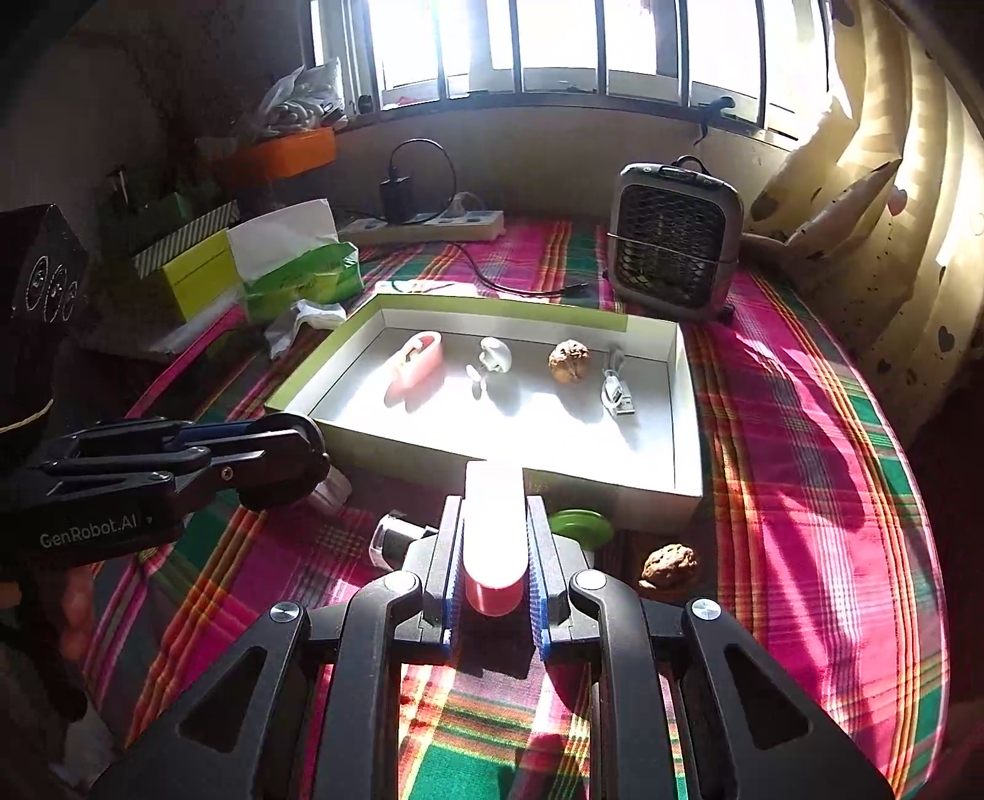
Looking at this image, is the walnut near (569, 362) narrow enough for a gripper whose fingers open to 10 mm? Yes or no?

no

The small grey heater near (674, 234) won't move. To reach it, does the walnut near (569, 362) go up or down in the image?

up

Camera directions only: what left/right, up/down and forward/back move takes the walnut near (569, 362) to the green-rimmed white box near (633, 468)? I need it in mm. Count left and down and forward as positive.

(-29, 62, -38)

